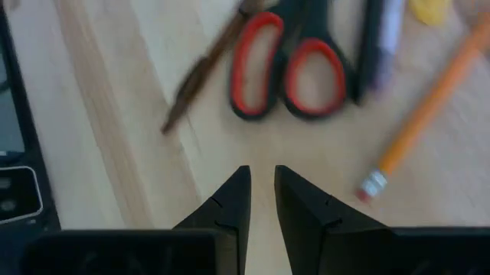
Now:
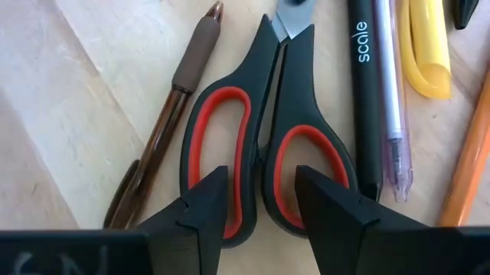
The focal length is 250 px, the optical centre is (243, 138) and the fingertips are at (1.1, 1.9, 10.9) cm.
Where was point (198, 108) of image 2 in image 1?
[246, 28]
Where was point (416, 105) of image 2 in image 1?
[414, 27]
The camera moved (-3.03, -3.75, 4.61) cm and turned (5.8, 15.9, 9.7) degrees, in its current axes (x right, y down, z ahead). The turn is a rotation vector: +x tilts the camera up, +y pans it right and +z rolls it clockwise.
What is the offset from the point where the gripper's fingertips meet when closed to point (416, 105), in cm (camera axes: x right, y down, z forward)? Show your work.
Same point in image 1: (414, 27)
Lens distortion: small
Without the rotation = (414, 27) rotated by (-5.8, -15.9, -9.7) degrees = (307, 50)
Parallax in x = 307 - 416 = -109 px
Pixels from centre = 307 - 243 = 64 px
Depth = (focal length * move right - pixels from centre * move ahead) / parallax = (250 * (-3.03) - 64 * 4.61) / (-109) = (-757.5 - 295.04) / (-109) = -1052.54 / (-109) = 9.7 cm
Right of the camera = (x - centre x) * depth / focal length = (416 - 243) * 9.7 / 250 = 6.7 cm
Down from the camera = (y - centre y) * depth / focal length = (105 - 138) * 9.7 / 250 = -1.3 cm
From the fingertips = (right, down, depth) - fingertips = (6.7, -1.3, 9.7) - (1.1, 1.9, 10.9) = (5.6, -3.2, -1.2) cm
If I closed now, would that point be between the fingertips? no
